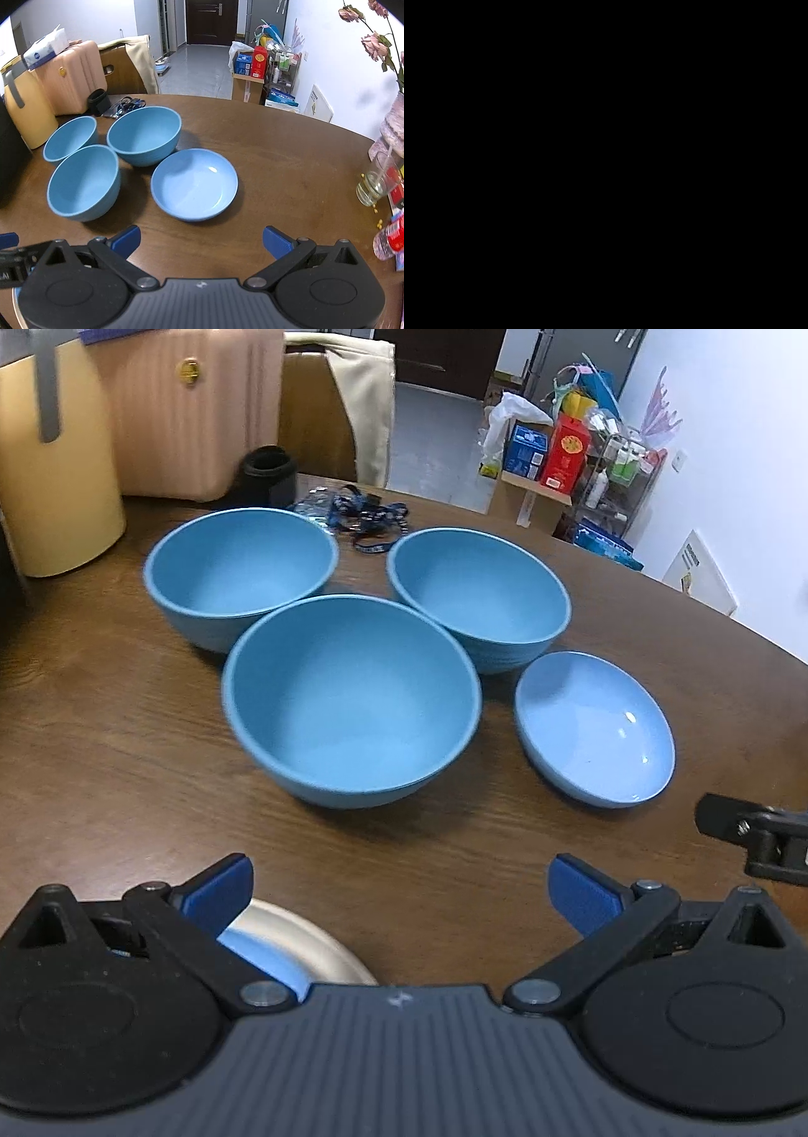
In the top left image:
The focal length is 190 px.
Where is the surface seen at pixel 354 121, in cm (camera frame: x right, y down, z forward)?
(69.3, -27.1, 61.5)

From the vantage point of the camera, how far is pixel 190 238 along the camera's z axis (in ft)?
0.927

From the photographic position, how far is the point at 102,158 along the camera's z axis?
1.028 feet

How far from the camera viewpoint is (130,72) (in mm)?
622

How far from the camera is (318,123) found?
476mm

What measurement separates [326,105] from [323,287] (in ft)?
3.982

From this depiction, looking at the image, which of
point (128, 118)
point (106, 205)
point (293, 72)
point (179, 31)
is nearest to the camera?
point (106, 205)

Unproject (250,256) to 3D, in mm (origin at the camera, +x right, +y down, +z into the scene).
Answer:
(72, 115, 263)

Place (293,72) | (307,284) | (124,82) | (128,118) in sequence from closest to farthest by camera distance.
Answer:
(307,284), (128,118), (124,82), (293,72)

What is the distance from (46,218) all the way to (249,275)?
1.338 feet

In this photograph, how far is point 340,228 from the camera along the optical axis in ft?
0.916

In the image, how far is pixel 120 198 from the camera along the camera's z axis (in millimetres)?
325

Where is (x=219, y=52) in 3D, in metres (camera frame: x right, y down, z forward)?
(0.349, -2.667, 3.228)

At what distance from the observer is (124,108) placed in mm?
487

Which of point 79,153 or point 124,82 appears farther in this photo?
point 124,82

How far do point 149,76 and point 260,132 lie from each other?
0.501 meters

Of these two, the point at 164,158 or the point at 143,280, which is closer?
the point at 143,280

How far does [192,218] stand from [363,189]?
36.9 cm

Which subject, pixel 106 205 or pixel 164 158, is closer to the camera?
pixel 106 205

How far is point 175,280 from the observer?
5.5 cm

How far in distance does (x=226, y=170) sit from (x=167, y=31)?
3.990m

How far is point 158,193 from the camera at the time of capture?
0.312 metres

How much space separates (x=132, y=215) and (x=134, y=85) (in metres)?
0.600
